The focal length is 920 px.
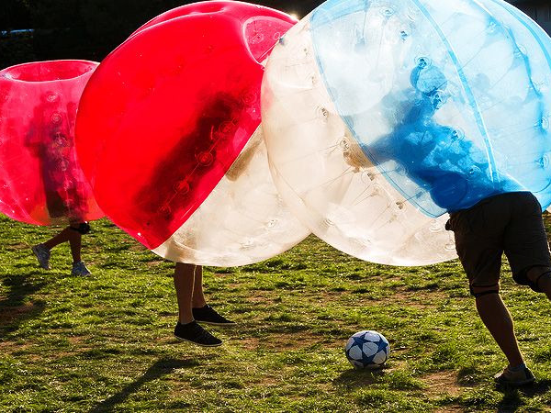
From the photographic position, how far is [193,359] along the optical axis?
6.32m

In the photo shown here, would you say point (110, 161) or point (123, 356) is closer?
point (110, 161)

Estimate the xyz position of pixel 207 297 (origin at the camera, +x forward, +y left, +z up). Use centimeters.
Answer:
(819, 61, -81)

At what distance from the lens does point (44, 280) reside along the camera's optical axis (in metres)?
9.16

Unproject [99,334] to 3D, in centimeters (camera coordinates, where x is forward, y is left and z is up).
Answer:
(709, 135, -98)

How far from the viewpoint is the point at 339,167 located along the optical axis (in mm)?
4914

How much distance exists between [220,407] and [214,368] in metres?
0.78

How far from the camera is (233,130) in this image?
545 cm

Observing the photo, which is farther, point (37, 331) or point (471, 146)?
point (37, 331)

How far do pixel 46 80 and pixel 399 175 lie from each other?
468cm

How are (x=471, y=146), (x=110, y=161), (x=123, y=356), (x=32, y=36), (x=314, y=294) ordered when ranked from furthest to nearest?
(x=32, y=36) → (x=314, y=294) → (x=123, y=356) → (x=110, y=161) → (x=471, y=146)

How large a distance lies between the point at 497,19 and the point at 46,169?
4.49 m

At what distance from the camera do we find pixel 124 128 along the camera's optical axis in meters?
5.42

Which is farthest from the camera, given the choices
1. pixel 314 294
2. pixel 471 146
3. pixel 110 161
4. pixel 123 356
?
pixel 314 294

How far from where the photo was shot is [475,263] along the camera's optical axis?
509 cm

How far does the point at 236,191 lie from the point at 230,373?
1.27 m

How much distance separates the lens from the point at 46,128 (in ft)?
26.2

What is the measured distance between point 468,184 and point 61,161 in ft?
14.0

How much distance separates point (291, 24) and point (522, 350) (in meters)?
2.61

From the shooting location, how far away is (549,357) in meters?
5.83

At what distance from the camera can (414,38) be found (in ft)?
15.3

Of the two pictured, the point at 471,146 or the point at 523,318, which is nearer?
the point at 471,146

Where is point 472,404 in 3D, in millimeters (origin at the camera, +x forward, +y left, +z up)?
(5125, -1107, -1113)
